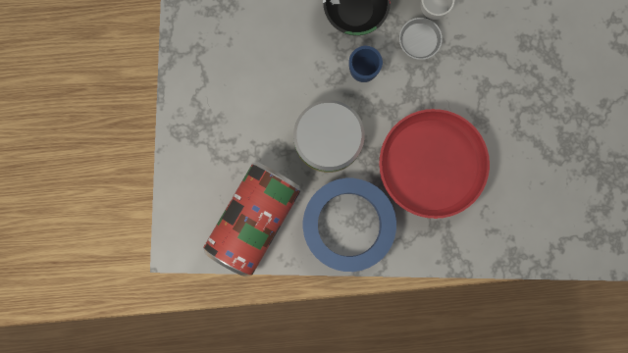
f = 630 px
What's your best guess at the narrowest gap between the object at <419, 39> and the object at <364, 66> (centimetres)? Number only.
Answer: 3
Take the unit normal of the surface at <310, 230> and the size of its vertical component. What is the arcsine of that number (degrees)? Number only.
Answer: 90
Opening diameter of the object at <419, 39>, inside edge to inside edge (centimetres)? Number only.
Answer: 5
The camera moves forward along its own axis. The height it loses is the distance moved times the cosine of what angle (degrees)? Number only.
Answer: 5
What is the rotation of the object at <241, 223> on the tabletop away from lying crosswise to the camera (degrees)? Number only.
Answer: 60
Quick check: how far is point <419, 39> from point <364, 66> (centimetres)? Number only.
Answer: 8
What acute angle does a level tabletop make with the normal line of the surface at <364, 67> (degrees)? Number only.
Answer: 90
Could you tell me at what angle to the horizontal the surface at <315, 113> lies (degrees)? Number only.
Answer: 1
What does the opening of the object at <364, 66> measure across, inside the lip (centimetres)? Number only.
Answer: 3
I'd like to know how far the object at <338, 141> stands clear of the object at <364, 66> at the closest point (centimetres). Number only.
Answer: 4
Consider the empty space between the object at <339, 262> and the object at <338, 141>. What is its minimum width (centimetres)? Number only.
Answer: 1
